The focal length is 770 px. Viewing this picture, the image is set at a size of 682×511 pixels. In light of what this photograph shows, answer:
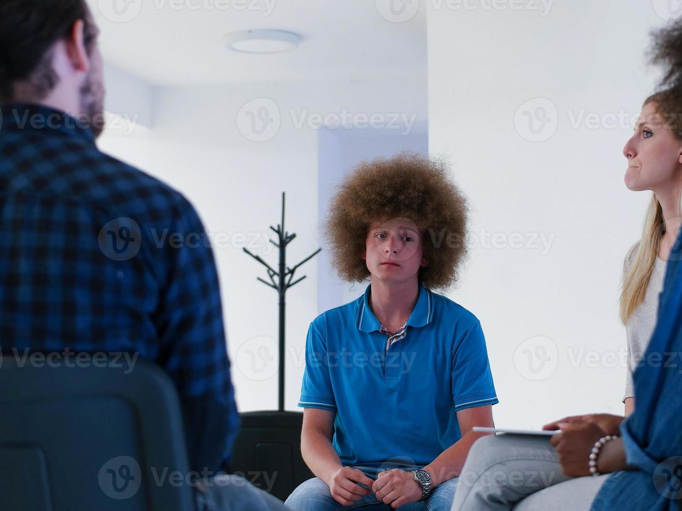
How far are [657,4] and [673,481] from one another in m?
2.89

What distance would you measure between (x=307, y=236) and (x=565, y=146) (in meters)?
3.04

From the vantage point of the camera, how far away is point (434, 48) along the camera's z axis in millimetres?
3775

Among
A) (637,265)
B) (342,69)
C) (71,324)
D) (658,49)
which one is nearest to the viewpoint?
(71,324)

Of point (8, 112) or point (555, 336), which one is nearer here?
point (8, 112)

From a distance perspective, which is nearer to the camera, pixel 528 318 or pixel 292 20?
pixel 528 318

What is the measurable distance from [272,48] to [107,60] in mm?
1365

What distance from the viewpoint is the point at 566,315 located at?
139 inches

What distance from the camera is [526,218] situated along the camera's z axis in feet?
11.8

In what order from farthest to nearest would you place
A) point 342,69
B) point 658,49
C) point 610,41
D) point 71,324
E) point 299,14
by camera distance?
point 342,69 → point 299,14 → point 610,41 → point 658,49 → point 71,324

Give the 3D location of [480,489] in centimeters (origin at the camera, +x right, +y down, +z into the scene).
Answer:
(24, 41, 131)

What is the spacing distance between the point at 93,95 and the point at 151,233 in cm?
29

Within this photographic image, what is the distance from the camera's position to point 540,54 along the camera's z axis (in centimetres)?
357

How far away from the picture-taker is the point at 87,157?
107 centimetres

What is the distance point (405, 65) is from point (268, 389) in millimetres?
2836

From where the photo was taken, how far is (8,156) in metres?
1.04

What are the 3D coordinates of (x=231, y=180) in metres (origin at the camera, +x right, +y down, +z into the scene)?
(-0.91, -0.63, 6.44)

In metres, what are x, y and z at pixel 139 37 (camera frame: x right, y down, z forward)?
(-1.34, -1.46, 5.22)

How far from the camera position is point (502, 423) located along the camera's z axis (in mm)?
3720

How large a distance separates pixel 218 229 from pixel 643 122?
4.78m

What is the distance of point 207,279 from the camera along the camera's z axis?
1.05m

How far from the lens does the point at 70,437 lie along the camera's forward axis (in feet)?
2.98
